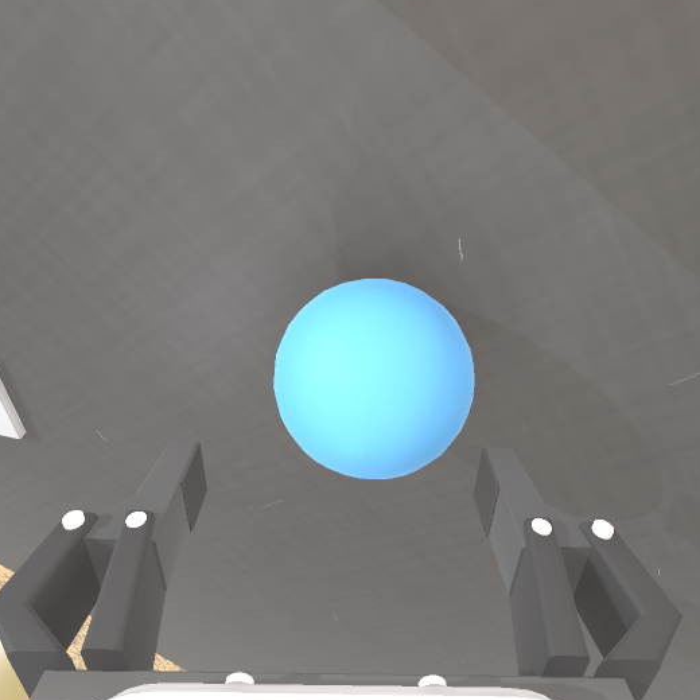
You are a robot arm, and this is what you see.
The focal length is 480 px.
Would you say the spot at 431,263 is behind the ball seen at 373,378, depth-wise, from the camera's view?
Yes
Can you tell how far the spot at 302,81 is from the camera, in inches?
Roughly 5 in
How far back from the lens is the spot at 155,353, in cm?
Roughly 22 cm
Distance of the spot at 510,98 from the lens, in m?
Roughly 0.13 m
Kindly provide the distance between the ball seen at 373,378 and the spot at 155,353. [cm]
Roughly 13 cm
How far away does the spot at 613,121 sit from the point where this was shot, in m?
Roughly 0.13 m
